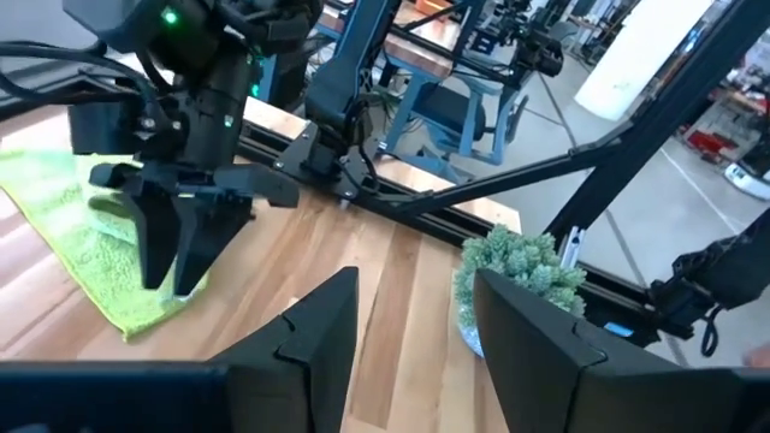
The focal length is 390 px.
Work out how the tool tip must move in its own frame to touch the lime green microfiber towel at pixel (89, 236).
Left by 30.6 cm; down by 8.9 cm; forward by 25.5 cm
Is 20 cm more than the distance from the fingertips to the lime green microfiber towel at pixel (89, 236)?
No
